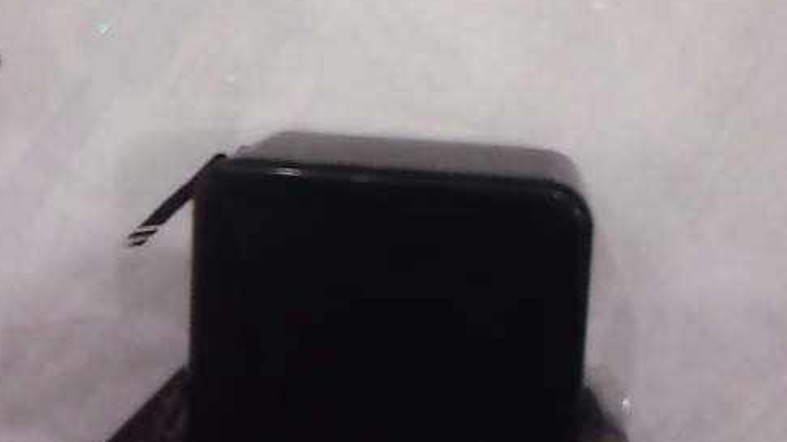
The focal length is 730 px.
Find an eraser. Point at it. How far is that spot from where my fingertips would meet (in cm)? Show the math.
Where the fingertips would meet: at (380, 401), depth ≈ 9.6 cm
Eraser: at (392, 328), depth ≈ 9.5 cm
Ahead = object depth - fingertip depth = 9.5 - 9.6 = -0.1 cm
Right of the fingertips ≈ 0.2 cm
Down from the fingertips ≈ -1.0 cm
Total distance = √(ahead² + right² + down²) = √((-0.1)² + 0.2² + (-1.0)²) = 1.0 cm
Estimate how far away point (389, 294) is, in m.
0.10
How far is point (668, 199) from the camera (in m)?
0.12
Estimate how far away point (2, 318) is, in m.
0.12
